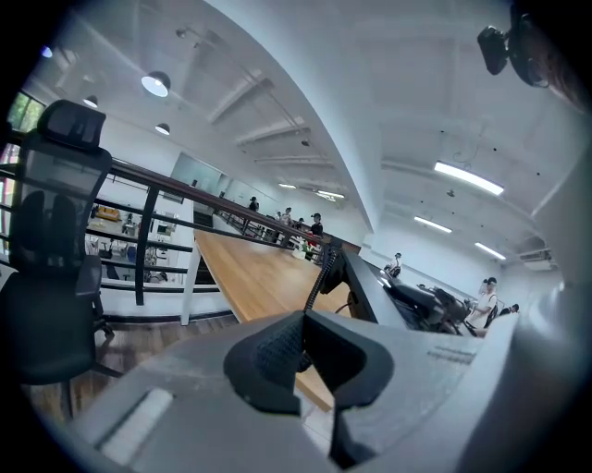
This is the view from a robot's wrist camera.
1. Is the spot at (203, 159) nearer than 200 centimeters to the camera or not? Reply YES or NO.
NO
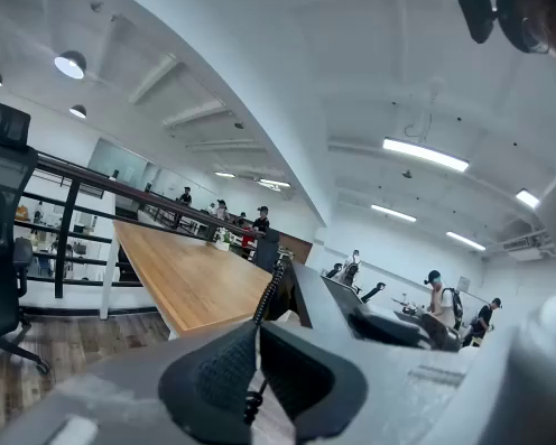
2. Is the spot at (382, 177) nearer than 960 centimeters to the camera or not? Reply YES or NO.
YES
